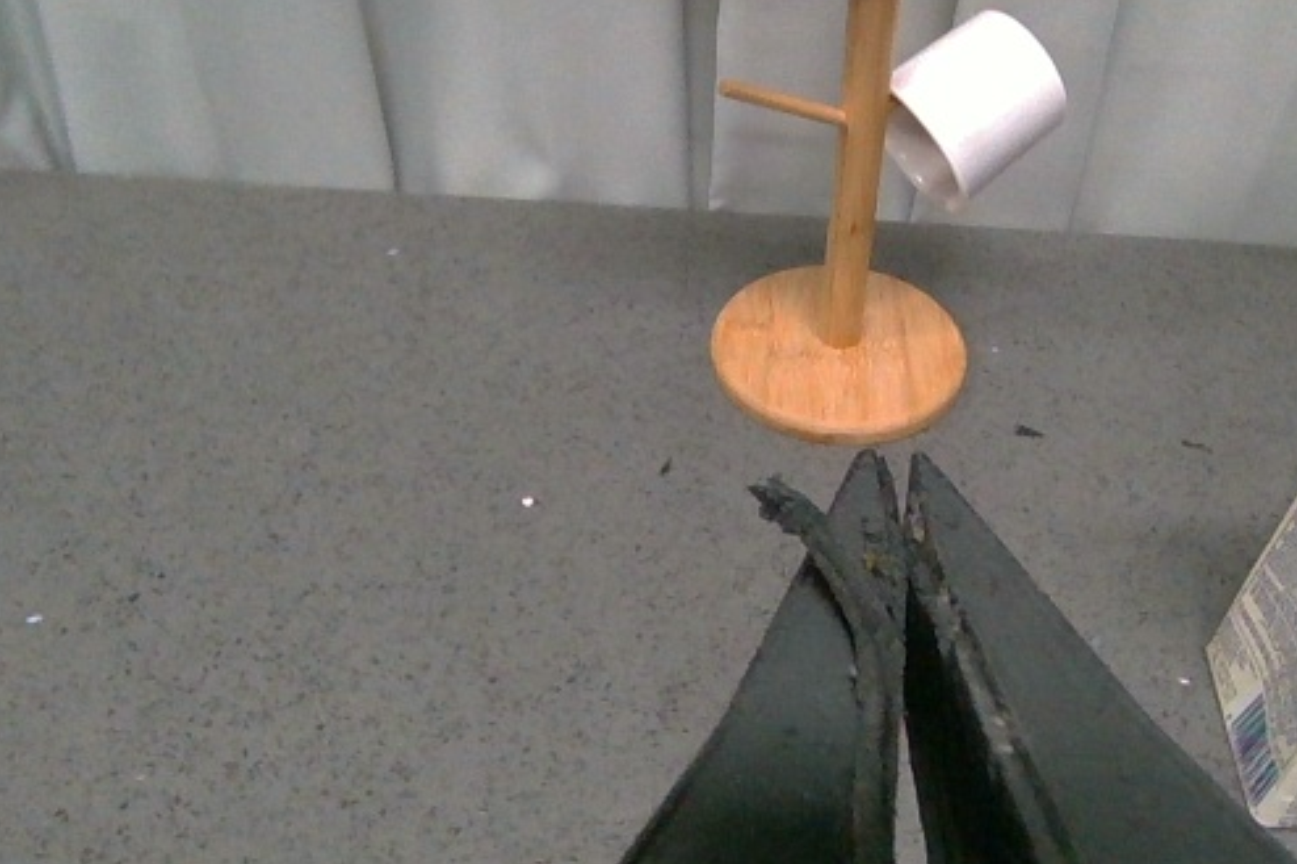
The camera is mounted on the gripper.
1. Checking: how far is the small white cup from my camera right now, in centimeters? Reply in plain English.
The small white cup is at a depth of 45.6 cm.
2. Planning a pinch grasp: is the small white cup narrower than the 6.4 cm finger gap? Return a boolean.
False
3. Q: distance between the small white cup at (x=983, y=90) and the wooden mug tree at (x=838, y=353), in centimeters? Reply in plain English.
The segment joining the small white cup at (x=983, y=90) and the wooden mug tree at (x=838, y=353) has a length of 15.2 cm.
